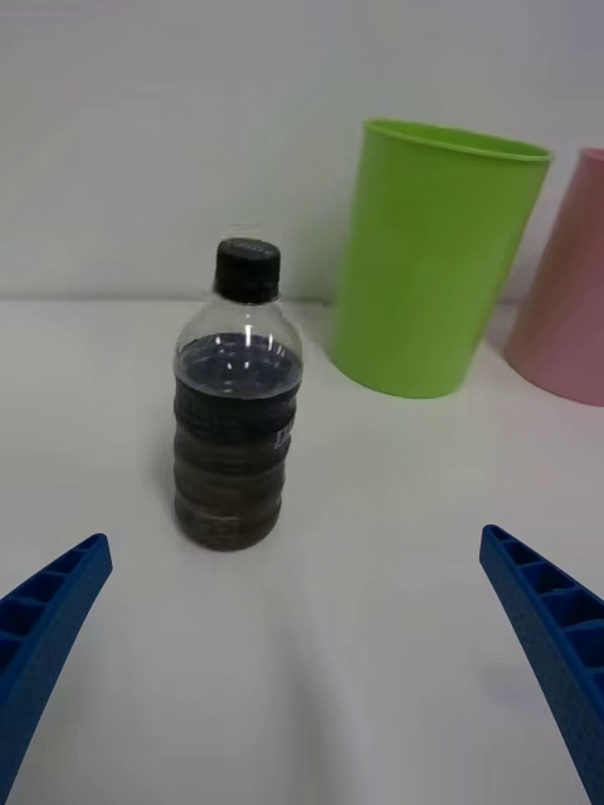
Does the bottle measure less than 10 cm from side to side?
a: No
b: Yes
b
